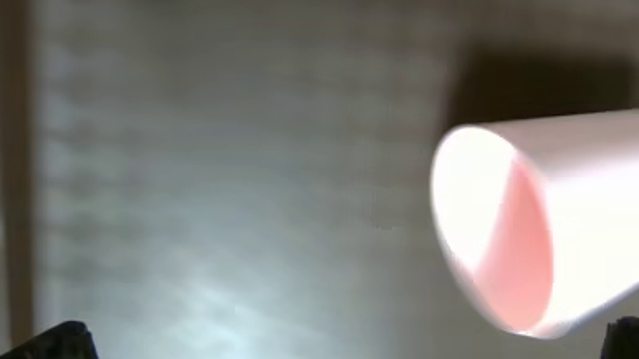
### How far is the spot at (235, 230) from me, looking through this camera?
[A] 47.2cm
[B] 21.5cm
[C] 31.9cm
[B]

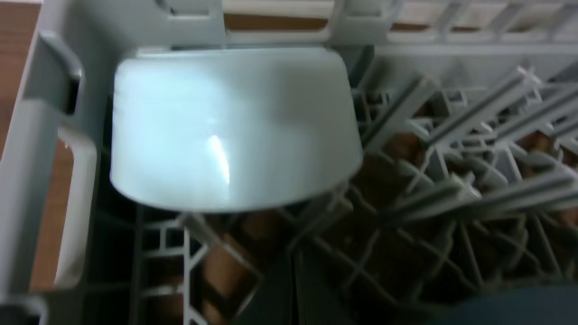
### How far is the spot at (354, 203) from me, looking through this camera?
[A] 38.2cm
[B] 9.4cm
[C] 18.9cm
[C]

